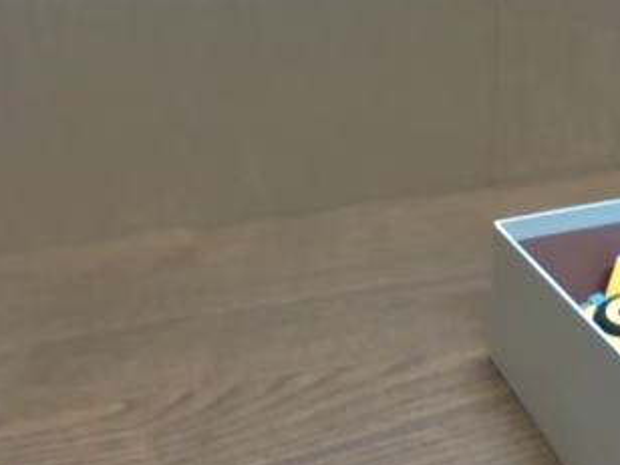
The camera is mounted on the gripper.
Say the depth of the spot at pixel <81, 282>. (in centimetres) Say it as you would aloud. fifty-four centimetres
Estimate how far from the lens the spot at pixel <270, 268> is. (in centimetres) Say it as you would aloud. fifty-two centimetres
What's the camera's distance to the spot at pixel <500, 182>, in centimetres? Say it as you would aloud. sixty-two centimetres
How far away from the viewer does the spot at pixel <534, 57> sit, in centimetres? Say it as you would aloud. fifty-eight centimetres
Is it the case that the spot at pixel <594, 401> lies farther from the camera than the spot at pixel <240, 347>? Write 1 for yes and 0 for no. 0
